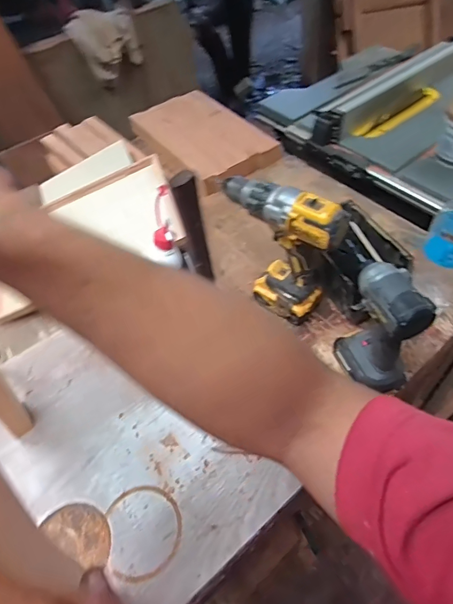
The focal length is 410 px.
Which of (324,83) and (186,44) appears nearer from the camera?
(324,83)

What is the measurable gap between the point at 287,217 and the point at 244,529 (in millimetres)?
436

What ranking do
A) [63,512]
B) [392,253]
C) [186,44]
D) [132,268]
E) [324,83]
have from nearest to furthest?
[132,268] < [63,512] < [392,253] < [324,83] < [186,44]

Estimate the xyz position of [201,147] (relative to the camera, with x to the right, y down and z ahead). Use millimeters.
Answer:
(-64, -408, 1059)

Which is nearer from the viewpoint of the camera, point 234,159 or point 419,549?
point 419,549

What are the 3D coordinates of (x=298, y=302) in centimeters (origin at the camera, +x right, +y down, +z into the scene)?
(12.5, -0.1, 70.5)

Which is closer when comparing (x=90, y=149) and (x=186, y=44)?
(x=90, y=149)

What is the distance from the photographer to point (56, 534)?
580 mm

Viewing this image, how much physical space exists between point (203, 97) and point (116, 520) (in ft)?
3.60

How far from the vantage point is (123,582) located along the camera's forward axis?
53.2 cm

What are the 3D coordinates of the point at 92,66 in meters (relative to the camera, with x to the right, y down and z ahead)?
(-0.655, -1.154, 1.952)

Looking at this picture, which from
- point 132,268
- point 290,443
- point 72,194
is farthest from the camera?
point 72,194

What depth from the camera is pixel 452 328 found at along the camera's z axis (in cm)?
72.5

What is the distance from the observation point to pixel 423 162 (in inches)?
38.48

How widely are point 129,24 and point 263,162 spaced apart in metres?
1.39

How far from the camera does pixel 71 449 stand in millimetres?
653

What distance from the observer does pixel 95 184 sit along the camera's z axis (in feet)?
2.85

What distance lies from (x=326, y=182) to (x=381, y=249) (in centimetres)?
30.3

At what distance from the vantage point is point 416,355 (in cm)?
70.9

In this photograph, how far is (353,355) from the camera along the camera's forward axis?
64.0 centimetres

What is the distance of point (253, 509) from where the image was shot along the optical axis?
58.0cm

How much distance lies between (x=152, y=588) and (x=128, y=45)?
7.016 ft

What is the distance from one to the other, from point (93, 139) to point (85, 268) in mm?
898
